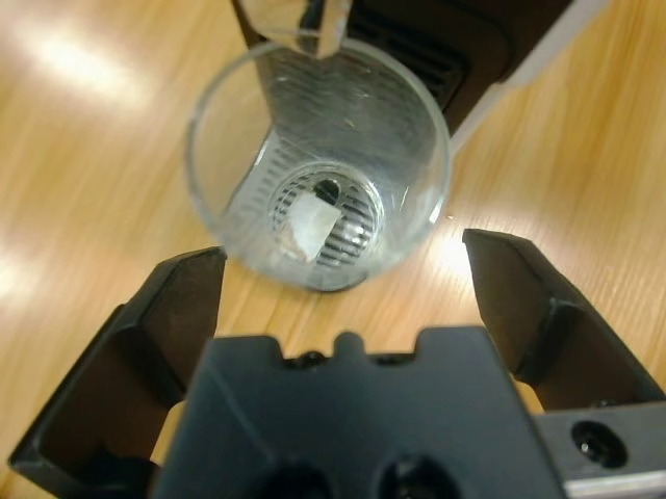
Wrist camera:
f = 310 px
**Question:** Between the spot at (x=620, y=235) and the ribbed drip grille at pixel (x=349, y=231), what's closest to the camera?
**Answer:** the ribbed drip grille at pixel (x=349, y=231)

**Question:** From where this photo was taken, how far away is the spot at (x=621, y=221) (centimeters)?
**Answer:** approx. 20.5 cm

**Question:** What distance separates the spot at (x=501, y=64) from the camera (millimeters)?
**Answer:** approx. 80 mm

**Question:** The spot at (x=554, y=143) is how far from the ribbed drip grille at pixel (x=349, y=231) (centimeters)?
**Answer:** approx. 15.9 cm

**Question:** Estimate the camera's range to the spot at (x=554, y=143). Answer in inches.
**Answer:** approx. 8.2 in

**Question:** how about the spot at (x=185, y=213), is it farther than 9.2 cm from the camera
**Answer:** yes

